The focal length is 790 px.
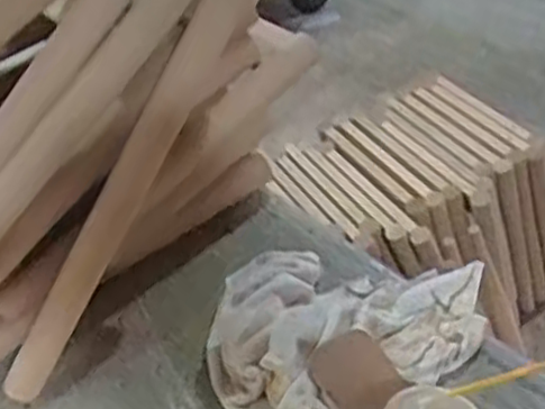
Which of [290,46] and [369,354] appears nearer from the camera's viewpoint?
[369,354]

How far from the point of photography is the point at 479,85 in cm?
255.8

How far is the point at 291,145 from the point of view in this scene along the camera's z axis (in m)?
1.64

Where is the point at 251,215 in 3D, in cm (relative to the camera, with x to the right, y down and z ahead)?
(-2.3, 1.2, 85.7)

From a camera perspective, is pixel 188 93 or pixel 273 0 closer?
pixel 188 93

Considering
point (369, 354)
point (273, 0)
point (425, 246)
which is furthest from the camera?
point (273, 0)

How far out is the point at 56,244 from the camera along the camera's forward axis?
0.70 metres

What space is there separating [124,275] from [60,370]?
0.13 meters

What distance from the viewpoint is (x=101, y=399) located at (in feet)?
2.26

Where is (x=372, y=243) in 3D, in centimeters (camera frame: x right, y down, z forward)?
(18.3, 7.1, 143.3)

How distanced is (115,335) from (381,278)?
258 millimetres

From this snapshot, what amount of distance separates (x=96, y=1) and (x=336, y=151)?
93.4 centimetres

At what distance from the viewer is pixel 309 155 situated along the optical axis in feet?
5.26

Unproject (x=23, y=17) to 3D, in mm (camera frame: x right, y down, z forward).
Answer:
(-216, -162, 692)

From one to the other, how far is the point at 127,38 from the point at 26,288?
0.773 feet

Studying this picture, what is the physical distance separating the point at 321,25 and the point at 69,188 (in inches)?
91.76

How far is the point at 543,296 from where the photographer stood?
1.71 metres

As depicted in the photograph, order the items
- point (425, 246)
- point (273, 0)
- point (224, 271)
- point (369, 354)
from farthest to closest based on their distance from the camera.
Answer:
1. point (273, 0)
2. point (425, 246)
3. point (224, 271)
4. point (369, 354)

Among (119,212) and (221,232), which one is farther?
(221,232)

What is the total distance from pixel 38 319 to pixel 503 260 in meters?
1.10

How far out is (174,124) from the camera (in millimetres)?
703

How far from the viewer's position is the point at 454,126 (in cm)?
155.1

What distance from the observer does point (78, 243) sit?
2.307 feet
